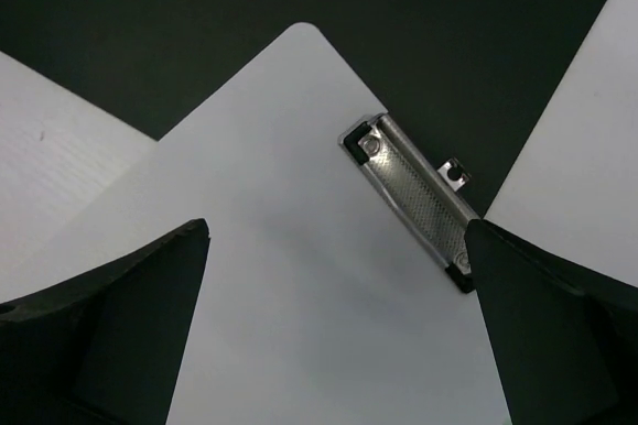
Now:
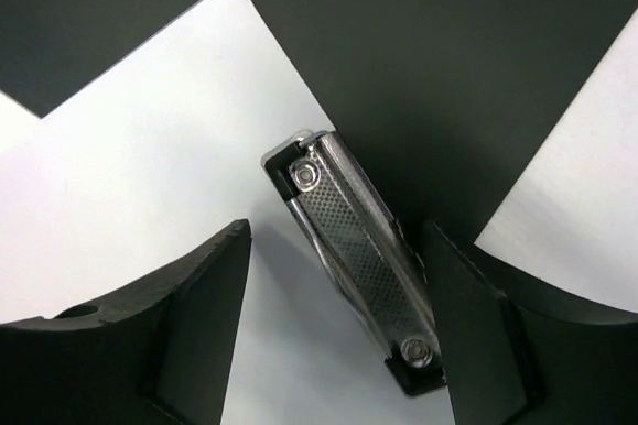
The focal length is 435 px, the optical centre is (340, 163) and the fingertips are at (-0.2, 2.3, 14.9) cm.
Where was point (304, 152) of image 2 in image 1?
[369, 129]
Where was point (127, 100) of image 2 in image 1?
[227, 114]
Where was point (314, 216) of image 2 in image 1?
[381, 173]
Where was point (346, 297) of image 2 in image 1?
[408, 228]
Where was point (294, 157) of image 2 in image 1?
[363, 134]
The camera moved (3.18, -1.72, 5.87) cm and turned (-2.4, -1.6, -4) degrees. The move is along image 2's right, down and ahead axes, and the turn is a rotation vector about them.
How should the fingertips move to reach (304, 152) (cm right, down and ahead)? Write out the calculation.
Match in image 1: (369, 129)
Lens distortion: small
Corrected for the turn = (369, 129) rotated by (2.4, 1.6, 4) degrees = (384, 113)
Parallax in x = 384 − 304 = 80 px
Pixels from centre = 384 − 340 = 44 px
Depth = (focal length × move right − pixels from centre × move ahead) ÷ parallax = (435 × 3.18 − 44 × 5.87) ÷ 80 = (1383.3 − 258.28) ÷ 80 = 1125.02 ÷ 80 = 14.1 cm
Right of the camera = (x − centre x) × depth ÷ focal length = (304 − 340) × 14.1 ÷ 435 = -1.2 cm
Down from the camera = (y − centre y) × depth ÷ focal length = (152 − 163) × 14.1 ÷ 435 = -0.4 cm
Offset = (right, down, depth) − fingertips = (-1.2, -0.4, 14.1) − (-0.2, 2.3, 14.9) = (-1.0, -2.7, -0.8) cm
Is that point where the fingertips would close? no
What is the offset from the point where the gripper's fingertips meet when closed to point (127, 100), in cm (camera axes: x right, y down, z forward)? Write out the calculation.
Match in image 1: (227, 114)
Lens distortion: small
Corrected for the turn = (227, 114) rotated by (2.4, 1.6, 4) degrees = (244, 88)
Parallax in x = 244 − 127 = 117 px
Pixels from centre = 244 − 340 = -96 px
Depth = (focal length × move right − pixels from centre × move ahead) ÷ parallax = (435 × 3.18 − (-96) × 5.87) ÷ 117 = (1383.3 − (-563.52)) ÷ 117 = 1946.82 ÷ 117 = 16.6 cm
Right of the camera = (x − centre x) × depth ÷ focal length = (127 − 340) × 16.6 ÷ 435 = -8.1 cm
Down from the camera = (y − centre y) × depth ÷ focal length = (100 − 163) × 16.6 ÷ 435 = -2.4 cm
Offset = (right, down, depth) − fingertips = (-8.1, -2.4, 16.6) − (-0.2, 2.3, 14.9) = (-7.9, -4.7, 1.7) cm
Is that point where the fingertips would close? no
